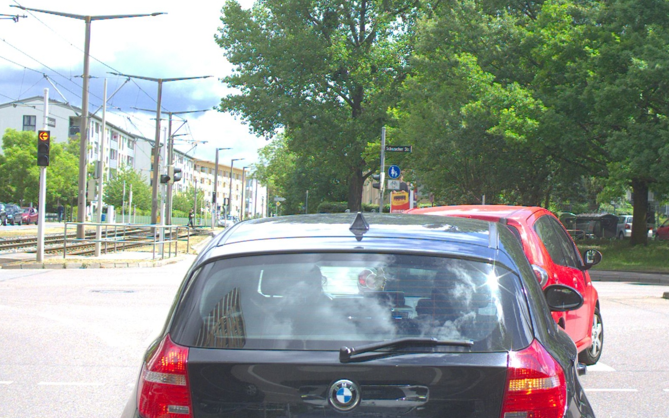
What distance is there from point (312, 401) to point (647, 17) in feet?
114

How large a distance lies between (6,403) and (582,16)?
39.0 metres

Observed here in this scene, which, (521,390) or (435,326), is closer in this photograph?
(521,390)

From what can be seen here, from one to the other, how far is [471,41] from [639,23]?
1463 cm

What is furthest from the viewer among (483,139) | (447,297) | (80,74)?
(80,74)

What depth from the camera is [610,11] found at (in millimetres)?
45542

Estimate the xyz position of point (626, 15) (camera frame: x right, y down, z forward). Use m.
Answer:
(8.92, -5.87, 45.10)

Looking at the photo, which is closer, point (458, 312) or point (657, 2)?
point (458, 312)

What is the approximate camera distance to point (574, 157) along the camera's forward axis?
50.6 m

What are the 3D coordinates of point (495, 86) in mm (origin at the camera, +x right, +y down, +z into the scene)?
(4884, -3680, 44702)

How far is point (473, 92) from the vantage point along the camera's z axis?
5059cm

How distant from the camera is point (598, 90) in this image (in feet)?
140

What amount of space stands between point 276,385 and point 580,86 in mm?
40053

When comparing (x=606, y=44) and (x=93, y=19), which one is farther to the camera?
(x=93, y=19)

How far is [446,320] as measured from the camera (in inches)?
206

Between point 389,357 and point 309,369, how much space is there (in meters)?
0.30

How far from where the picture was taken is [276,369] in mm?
4767

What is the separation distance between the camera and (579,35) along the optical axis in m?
45.9

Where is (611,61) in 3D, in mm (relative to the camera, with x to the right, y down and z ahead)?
(7888, -4170, 42052)

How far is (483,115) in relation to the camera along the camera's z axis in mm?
46637

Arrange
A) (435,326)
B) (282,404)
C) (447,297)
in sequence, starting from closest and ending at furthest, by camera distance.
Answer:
(282,404), (435,326), (447,297)

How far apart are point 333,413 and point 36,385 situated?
735 cm

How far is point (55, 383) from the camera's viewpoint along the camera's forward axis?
11.7 meters
